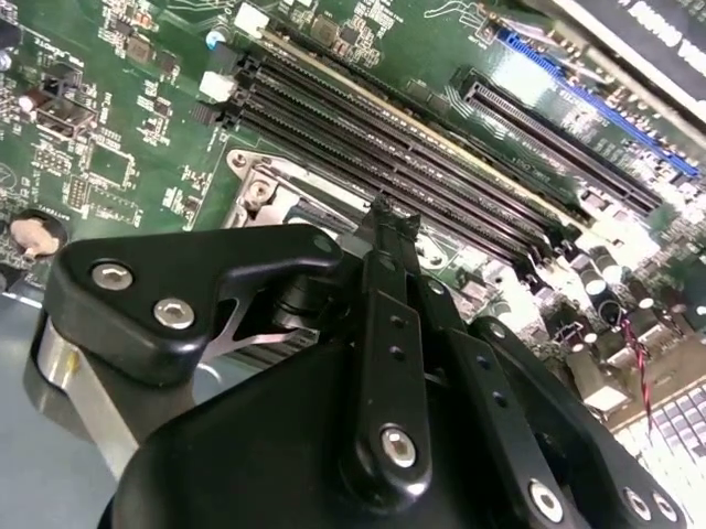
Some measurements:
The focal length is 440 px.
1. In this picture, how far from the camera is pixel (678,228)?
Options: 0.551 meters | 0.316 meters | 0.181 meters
0.181 meters
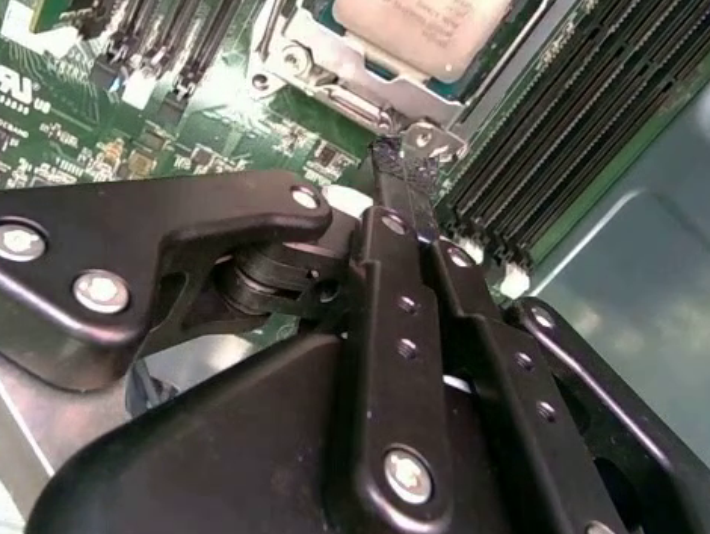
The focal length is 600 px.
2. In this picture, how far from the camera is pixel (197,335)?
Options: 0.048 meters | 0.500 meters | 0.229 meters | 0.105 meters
0.105 meters
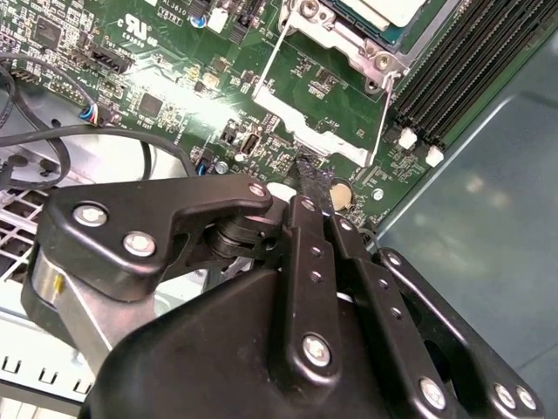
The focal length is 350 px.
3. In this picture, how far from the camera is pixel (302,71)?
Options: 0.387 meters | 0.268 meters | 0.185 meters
0.185 meters
